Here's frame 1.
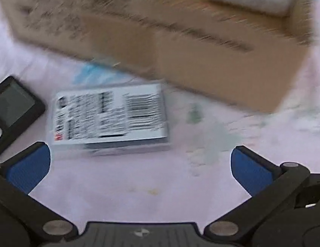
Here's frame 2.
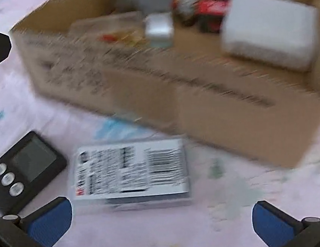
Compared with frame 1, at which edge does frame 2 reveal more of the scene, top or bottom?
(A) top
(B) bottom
A
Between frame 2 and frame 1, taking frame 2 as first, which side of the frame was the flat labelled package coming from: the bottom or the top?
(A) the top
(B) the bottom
B
